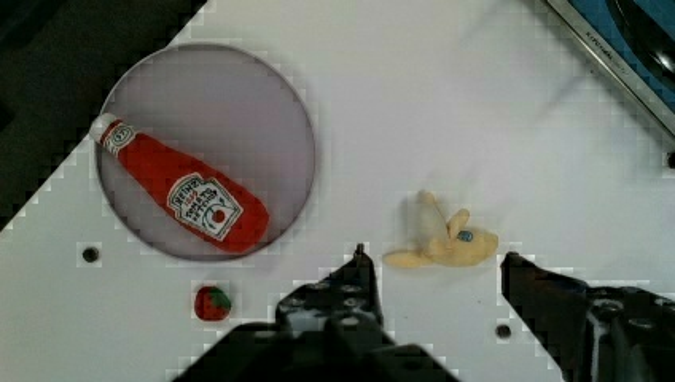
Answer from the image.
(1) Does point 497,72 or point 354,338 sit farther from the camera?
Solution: point 497,72
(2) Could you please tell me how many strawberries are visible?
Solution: There is one strawberry visible.
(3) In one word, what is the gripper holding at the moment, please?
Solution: Nothing
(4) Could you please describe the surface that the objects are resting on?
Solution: The objects are on a flat white surface with a few small dark holes in it.
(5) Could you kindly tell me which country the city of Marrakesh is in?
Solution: Marrakesh is in Morocco.
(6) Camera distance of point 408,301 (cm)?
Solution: 58.1
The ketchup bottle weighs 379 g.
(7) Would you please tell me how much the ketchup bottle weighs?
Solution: The ketchup bottle weighs 379 g.
